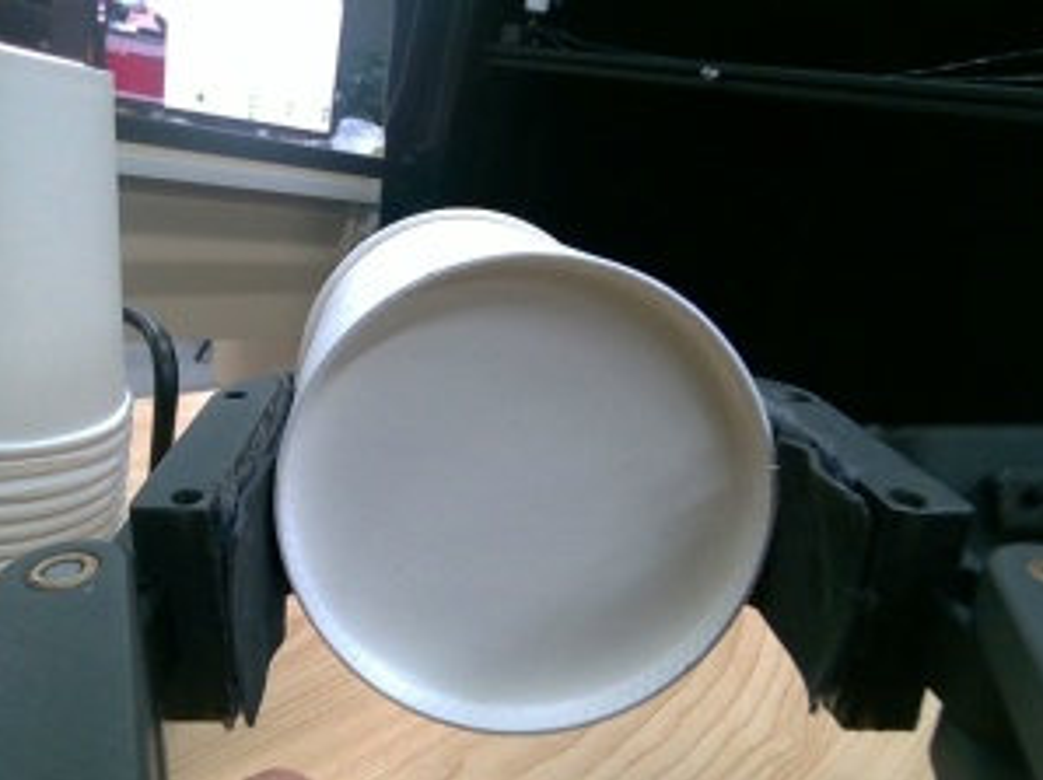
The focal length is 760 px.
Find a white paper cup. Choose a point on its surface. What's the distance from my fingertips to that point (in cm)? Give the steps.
Where the fingertips would meet: at (498, 433), depth ≈ 11.2 cm
White paper cup: at (526, 494), depth ≈ 9.3 cm
Forward = object depth − fingertip depth = 9.3 − 11.2 = -1.9 cm
Right of the fingertips ≈ 0.2 cm
Down from the fingertips ≈ 0.7 cm
Straight-line distance = √(forward² + right² + down²) = √((-1.9)² + 0.2² + 0.7²) = 2.0 cm
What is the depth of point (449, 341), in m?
0.089
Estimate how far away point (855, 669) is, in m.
0.077
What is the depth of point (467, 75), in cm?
139.0
